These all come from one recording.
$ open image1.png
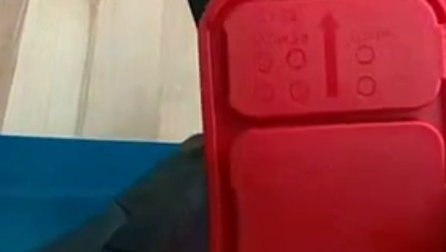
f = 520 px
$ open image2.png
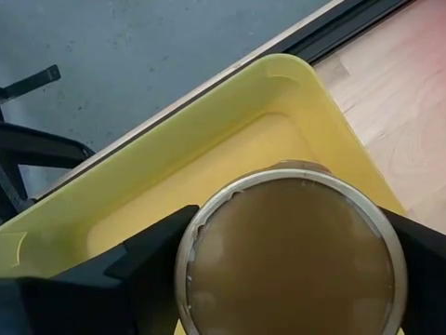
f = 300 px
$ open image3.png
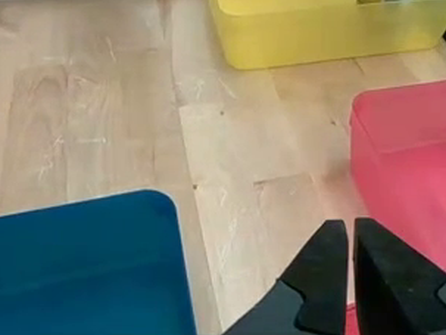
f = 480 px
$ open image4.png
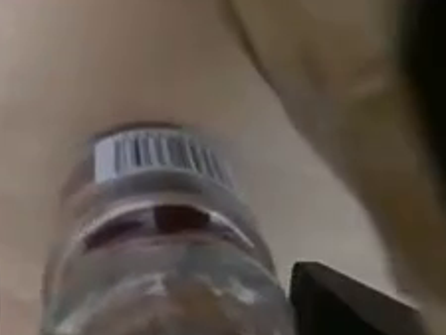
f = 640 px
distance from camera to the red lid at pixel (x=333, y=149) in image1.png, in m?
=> 0.091
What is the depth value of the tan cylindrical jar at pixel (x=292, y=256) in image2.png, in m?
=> 0.069
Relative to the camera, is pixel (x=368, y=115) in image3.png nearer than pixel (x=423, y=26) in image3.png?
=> Yes
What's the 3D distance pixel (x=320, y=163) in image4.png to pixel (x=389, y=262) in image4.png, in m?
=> 0.034
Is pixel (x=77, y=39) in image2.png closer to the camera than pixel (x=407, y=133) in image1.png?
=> No
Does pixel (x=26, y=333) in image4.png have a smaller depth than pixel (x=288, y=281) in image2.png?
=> No
